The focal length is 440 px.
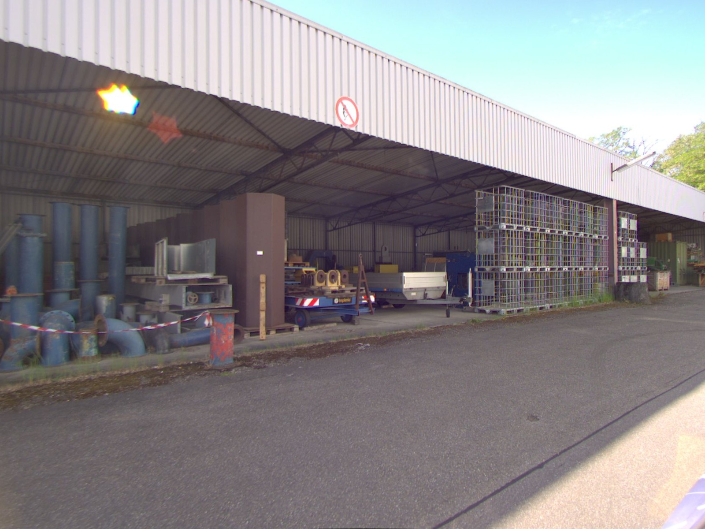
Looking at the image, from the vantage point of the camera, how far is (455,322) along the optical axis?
10184mm

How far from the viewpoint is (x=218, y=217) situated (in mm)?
9716

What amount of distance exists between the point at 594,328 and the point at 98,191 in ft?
60.0

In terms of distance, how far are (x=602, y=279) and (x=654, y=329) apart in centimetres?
759

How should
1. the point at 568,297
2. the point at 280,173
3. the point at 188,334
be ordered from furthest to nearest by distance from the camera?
1. the point at 280,173
2. the point at 568,297
3. the point at 188,334

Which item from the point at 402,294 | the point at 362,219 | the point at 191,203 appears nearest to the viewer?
the point at 402,294

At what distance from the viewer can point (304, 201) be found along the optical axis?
72.4 ft

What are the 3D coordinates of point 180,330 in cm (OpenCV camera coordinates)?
(-308, 115, 797)

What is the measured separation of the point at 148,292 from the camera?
9.42 m

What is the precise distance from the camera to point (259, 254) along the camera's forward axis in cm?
847

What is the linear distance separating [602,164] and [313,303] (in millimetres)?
12882

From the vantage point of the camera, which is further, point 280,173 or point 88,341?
point 280,173

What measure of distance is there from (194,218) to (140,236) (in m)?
4.79

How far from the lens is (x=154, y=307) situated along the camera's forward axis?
8.33 m

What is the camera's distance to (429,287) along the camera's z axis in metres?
12.2

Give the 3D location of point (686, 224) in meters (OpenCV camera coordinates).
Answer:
(28.53, -3.27, 36.55)

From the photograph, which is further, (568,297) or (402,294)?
(568,297)

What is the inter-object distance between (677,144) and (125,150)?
59.8 metres

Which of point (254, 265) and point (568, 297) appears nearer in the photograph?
point (254, 265)

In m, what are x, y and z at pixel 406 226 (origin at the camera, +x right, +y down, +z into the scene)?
(3.71, -2.47, 29.81)

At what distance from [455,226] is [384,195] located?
7.50m

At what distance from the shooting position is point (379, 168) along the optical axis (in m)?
16.7

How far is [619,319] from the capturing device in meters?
11.1
